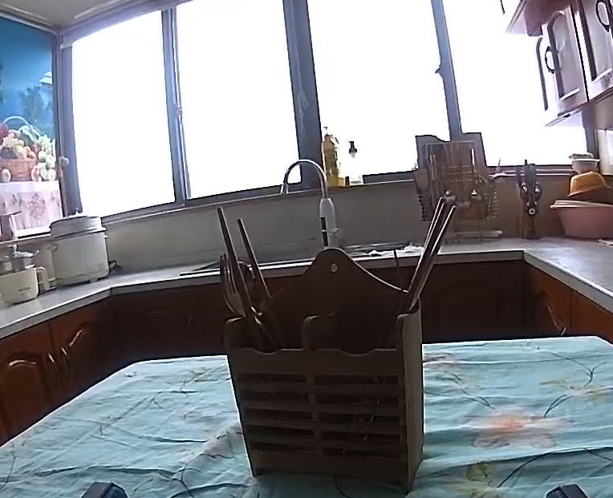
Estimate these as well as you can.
In the depth comparison of the wooden utensil holder at pixel (326, 406) and point (405, 50), the closer one is the wooden utensil holder at pixel (326, 406).
The picture puts the tablecloth at pixel (602, 434) at a depth of 35 centimeters.
The distance between the lens and point (362, 430) is 34 centimeters.
The z-distance from the camera to point (594, 184) is 166 centimeters.
The depth of point (101, 299) is 177 centimeters.
Relative to the camera, point (254, 31) sits at a depth of 242 centimeters.
The camera depth at point (204, 159) is 254 centimeters.
